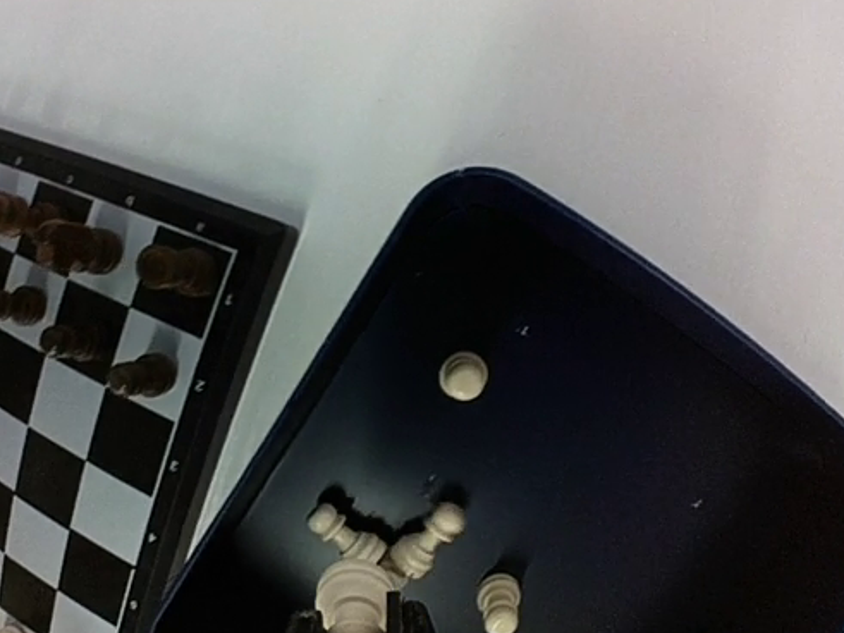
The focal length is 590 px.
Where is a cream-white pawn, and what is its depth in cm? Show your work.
Pixel: (327, 522)
Edge pixels: (311, 513), (378, 559)
Apparent size = √((378 − 311)² + (559 − 513)²) = 81 px
Actual size ≈ 2.8 cm
Depth = focal length × actual size / apparent size = 590 × 2.8 / 81 = 20.4 cm
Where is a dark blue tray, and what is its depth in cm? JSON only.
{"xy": [698, 525], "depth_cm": 18.4}
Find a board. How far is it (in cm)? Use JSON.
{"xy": [30, 496], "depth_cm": 21.5}
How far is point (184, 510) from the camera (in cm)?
20.4
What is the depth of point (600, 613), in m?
0.191
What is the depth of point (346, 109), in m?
0.206
